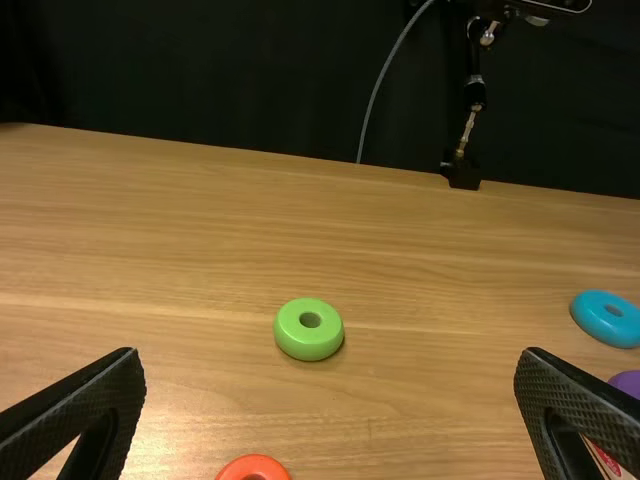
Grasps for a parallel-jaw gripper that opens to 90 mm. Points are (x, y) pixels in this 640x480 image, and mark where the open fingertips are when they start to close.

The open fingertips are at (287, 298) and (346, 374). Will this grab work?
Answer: Yes

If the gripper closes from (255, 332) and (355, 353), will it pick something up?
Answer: Yes

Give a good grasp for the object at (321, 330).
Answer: [[259, 327], [355, 344]]

